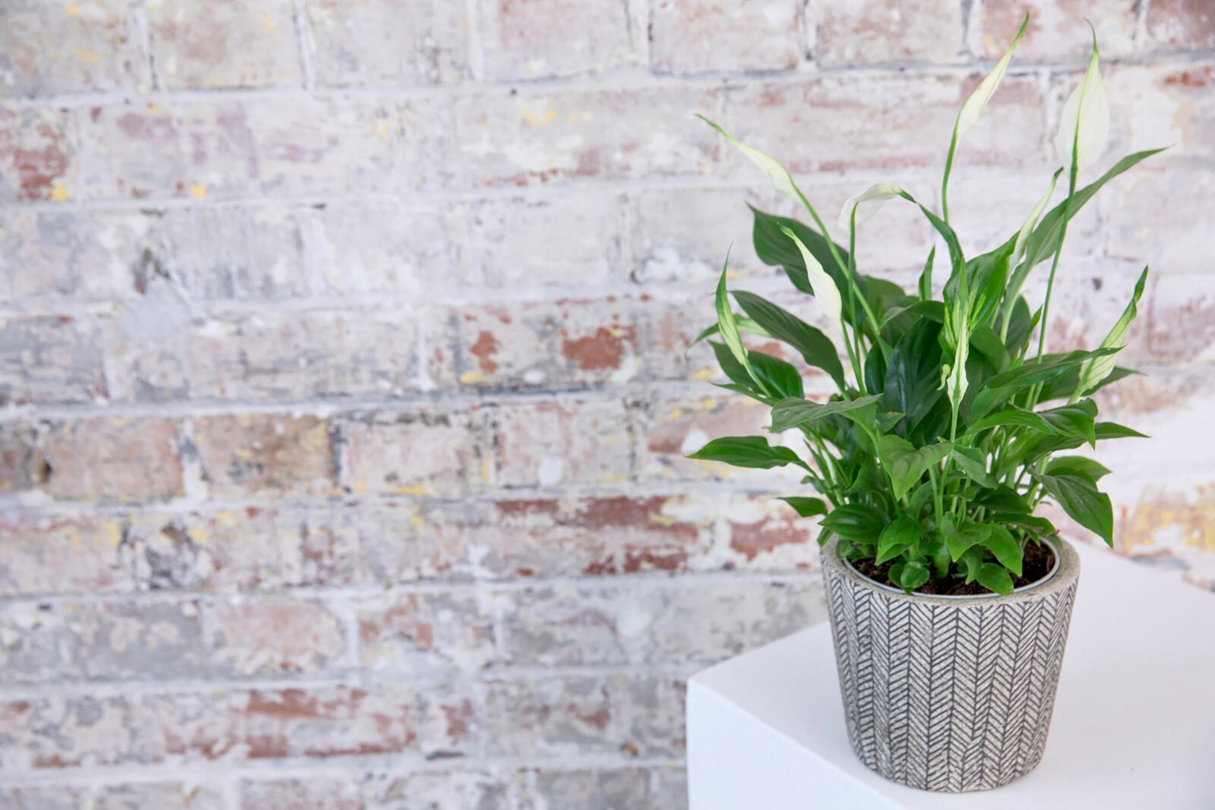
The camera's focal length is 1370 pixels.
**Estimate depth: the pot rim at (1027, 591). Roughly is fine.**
Its depth is about 0.76 meters.

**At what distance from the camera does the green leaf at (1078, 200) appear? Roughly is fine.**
Around 0.74 meters.

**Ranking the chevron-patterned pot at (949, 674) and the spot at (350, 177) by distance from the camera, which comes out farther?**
The spot at (350, 177).

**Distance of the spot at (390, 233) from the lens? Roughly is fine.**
Around 1.14 meters.

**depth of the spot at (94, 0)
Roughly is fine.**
Estimated at 1.09 meters.

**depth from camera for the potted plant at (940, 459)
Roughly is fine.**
Its depth is about 0.72 meters.

